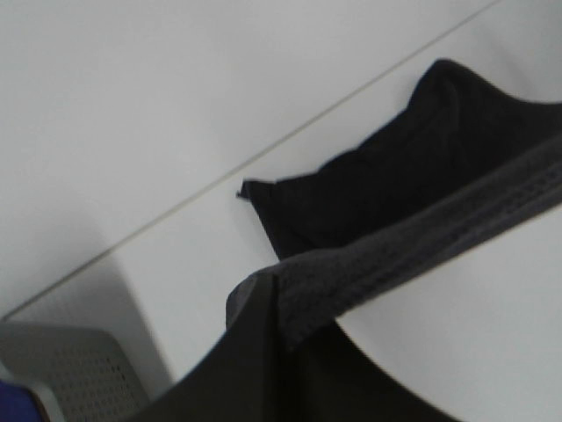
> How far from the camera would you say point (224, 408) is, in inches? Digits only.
2.4
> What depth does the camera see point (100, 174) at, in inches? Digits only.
22.5
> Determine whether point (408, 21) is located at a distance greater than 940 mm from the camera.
no
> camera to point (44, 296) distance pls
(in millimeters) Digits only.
528
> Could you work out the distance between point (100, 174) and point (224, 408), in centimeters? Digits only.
56.2
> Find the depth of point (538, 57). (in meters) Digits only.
0.502
